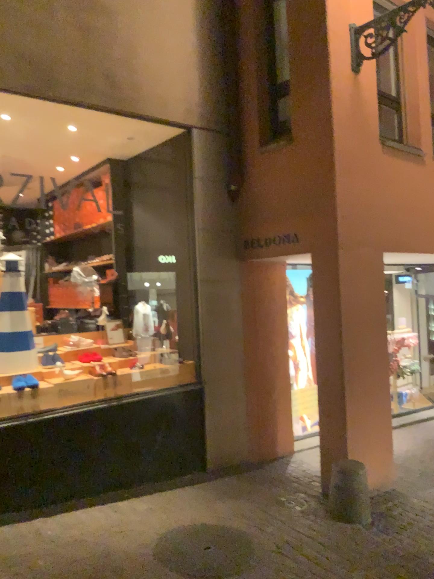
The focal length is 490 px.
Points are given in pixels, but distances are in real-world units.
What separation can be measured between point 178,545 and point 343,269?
2.55 metres

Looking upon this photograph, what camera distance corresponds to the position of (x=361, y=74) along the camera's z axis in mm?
4488

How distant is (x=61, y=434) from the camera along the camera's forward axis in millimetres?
3904

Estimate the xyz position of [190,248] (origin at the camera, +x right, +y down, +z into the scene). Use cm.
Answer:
(-25, -33, 474)

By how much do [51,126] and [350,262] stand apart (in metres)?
2.97

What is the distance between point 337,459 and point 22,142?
164 inches

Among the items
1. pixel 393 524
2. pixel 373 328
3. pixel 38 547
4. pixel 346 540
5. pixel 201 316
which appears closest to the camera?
pixel 38 547

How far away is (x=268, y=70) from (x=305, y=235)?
65.6 inches

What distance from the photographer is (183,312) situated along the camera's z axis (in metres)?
4.73

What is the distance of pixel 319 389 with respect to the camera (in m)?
4.24

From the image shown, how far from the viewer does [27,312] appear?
4504 mm

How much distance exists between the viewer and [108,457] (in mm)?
4141

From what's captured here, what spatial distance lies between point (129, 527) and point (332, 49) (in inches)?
164

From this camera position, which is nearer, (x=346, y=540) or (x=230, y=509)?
(x=346, y=540)

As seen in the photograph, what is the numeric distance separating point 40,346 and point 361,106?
3.69m

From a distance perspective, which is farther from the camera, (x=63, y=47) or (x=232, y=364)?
(x=232, y=364)

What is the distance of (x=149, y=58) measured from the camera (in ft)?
14.6

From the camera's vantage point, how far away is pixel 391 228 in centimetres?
450

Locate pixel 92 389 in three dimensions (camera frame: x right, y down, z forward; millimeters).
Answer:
(-1045, 896, 4125)

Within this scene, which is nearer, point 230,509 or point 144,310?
point 230,509

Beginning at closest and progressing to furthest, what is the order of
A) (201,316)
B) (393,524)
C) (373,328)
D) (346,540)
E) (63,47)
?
1. (346,540)
2. (393,524)
3. (63,47)
4. (373,328)
5. (201,316)

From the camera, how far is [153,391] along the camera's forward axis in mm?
4465

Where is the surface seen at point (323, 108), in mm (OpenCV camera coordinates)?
(914, -1487, 4148)
